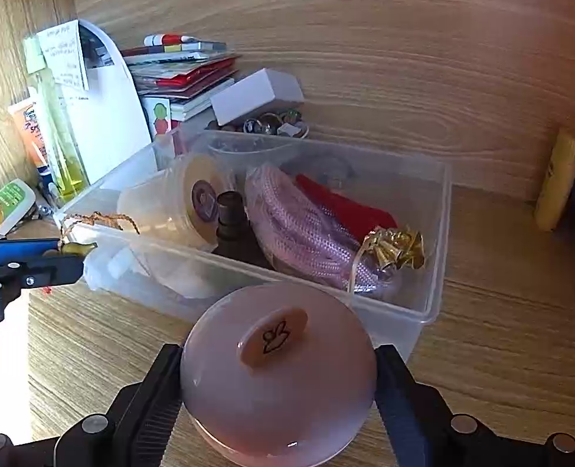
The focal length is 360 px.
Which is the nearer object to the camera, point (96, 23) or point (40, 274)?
point (40, 274)

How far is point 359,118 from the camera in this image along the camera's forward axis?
383 millimetres

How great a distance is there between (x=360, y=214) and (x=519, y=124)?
22.7 centimetres

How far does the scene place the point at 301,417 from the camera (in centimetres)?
8.7

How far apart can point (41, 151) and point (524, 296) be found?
1.899ft

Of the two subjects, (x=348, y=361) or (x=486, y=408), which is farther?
(x=486, y=408)

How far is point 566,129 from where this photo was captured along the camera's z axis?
0.26 metres

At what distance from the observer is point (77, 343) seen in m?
0.23

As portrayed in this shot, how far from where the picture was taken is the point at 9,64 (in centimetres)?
34.7

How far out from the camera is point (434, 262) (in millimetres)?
176

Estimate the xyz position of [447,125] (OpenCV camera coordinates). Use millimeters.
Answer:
(167, -116, 346)

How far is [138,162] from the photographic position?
299mm

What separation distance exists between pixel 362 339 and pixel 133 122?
329mm

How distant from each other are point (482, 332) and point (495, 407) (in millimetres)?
59

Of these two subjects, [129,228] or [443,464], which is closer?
[443,464]

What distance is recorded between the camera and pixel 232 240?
19.3 centimetres

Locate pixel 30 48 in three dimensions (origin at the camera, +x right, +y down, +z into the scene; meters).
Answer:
(-0.279, -0.213, 0.290)
